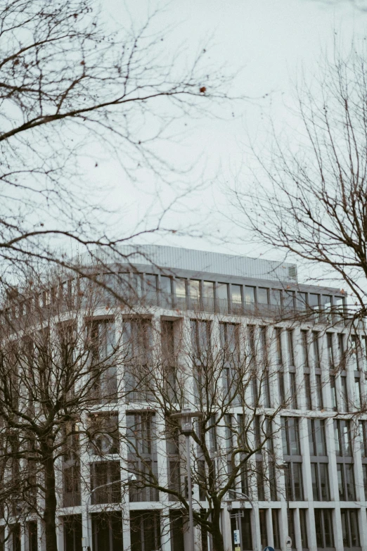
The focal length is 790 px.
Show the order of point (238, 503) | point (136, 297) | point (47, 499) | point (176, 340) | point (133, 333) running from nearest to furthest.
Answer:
1. point (136, 297)
2. point (47, 499)
3. point (133, 333)
4. point (176, 340)
5. point (238, 503)

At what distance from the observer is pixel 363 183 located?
14.0 meters

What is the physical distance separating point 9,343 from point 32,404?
28.1ft

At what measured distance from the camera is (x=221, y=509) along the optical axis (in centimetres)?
5319

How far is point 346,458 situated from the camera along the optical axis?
6103 centimetres

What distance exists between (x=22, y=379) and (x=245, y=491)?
28201 millimetres

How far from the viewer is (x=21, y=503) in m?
31.7

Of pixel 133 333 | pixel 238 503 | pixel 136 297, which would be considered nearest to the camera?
pixel 136 297

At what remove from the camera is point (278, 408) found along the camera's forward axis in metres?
28.4

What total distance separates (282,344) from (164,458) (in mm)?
12374

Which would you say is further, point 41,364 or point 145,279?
point 41,364

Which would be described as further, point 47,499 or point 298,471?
point 298,471

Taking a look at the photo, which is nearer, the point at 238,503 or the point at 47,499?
the point at 47,499

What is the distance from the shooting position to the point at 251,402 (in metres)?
52.6

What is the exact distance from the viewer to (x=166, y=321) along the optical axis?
1994 inches

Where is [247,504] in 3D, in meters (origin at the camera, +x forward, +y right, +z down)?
(55.12, 4.42, 15.87)

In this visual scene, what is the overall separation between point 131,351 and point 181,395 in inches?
99.9

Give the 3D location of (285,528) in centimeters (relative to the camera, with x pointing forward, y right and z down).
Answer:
(5597, 722, 1785)

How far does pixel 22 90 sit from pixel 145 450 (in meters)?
44.7

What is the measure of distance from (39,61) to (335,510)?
182ft

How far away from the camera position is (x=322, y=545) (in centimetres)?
5756

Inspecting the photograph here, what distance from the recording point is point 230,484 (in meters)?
24.7

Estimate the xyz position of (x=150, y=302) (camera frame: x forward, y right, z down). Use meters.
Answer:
(10.05, -0.41, 0.34)
